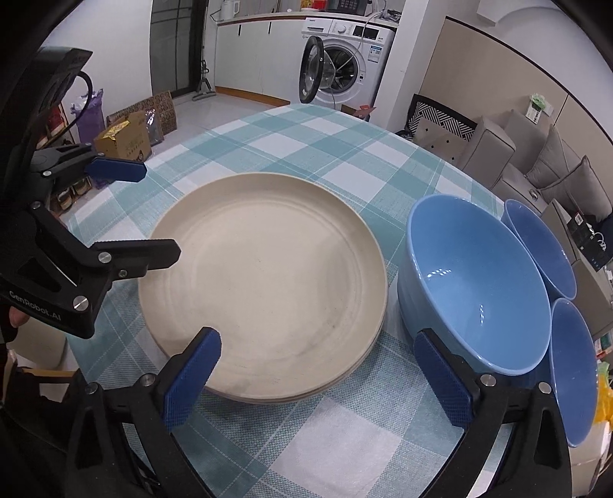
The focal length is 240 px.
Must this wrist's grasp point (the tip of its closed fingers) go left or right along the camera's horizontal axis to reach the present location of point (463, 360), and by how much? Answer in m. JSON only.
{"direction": "right", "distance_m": 0.057}

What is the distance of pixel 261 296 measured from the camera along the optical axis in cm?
18.8

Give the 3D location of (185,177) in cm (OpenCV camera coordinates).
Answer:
(-18.5, -12.3, 27.6)

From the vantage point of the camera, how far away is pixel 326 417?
147 mm

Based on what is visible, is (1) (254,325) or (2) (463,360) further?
(1) (254,325)

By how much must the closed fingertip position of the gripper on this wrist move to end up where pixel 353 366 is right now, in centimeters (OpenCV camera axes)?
(2.2, 3.0, 1.4)

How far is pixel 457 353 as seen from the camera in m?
0.11

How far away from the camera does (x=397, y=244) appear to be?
262mm

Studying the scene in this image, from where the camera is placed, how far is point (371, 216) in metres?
0.28

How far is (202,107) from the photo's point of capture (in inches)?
62.13

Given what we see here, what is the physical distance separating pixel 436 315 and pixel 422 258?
0.10 m

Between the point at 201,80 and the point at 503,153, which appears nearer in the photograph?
the point at 503,153

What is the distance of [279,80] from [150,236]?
1.98 meters

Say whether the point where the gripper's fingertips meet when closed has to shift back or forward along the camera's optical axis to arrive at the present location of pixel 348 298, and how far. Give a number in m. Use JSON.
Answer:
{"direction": "forward", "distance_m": 0.066}

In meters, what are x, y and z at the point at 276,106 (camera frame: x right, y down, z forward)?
(-0.360, -1.362, 1.669)

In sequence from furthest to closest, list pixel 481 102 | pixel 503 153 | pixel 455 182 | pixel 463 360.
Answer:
pixel 481 102
pixel 503 153
pixel 455 182
pixel 463 360

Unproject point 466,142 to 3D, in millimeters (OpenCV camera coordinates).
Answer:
(1139, -937, 1361)

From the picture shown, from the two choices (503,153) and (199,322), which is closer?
(199,322)

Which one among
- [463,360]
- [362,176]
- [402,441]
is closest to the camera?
[463,360]

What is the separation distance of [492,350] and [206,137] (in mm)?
512

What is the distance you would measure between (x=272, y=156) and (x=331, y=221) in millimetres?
181

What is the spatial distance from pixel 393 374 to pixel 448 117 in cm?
190.2

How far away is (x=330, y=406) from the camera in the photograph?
0.15 metres

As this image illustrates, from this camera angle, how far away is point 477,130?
100.3cm

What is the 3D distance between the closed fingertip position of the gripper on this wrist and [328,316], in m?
0.06

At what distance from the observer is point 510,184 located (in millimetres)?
814

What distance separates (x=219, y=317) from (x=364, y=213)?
0.672 ft
